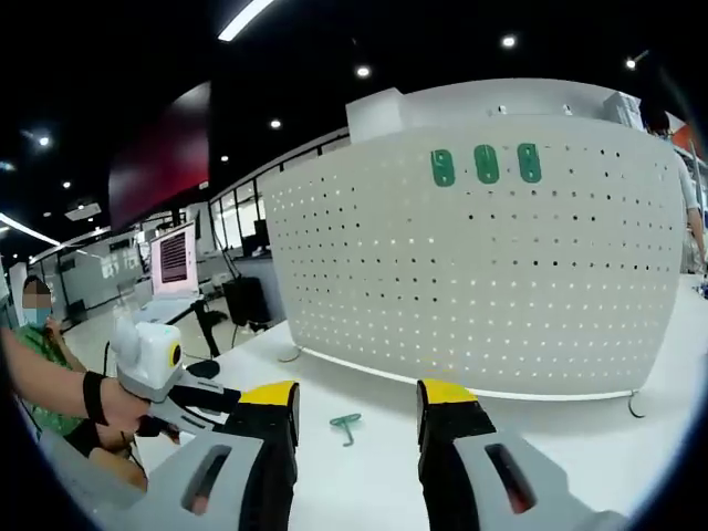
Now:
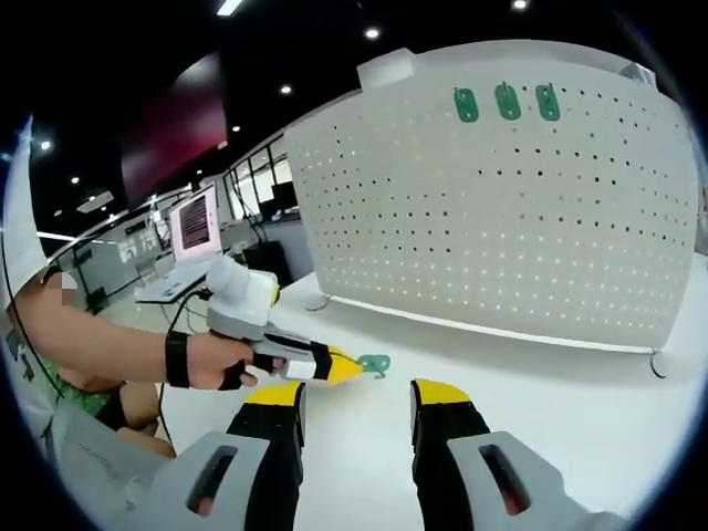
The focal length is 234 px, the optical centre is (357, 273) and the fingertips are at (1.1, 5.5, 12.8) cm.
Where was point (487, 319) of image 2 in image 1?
[456, 378]
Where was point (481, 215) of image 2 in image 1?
[454, 281]
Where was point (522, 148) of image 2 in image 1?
[499, 214]
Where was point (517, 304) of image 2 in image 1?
[487, 366]
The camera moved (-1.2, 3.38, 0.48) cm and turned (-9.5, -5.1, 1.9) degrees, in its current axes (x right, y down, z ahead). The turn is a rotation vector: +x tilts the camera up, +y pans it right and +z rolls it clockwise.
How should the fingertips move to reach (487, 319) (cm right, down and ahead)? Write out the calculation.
Same point in image 1: (456, 378)
Lens distortion: too large to triangulate
Estimated depth ≈ 30.4 cm
Right of the camera ≈ 19.1 cm
Down from the camera ≈ 6.7 cm
Offset = (right, down, depth) - fingertips = (19.1, 6.7, 30.4) - (1.1, 5.5, 12.8) = (18.0, 1.2, 17.6) cm
Between the fingers? no
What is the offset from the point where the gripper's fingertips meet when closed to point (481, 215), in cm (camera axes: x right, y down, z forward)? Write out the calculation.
Same point in image 1: (454, 281)
Lens distortion: too large to triangulate
Estimated depth ≈ 25.4 cm
Right of the camera ≈ 15.3 cm
Down from the camera ≈ -7.2 cm
Offset = (right, down, depth) - fingertips = (15.3, -7.2, 25.4) - (1.1, 5.5, 12.8) = (14.2, -12.7, 12.6) cm
Between the fingers? no
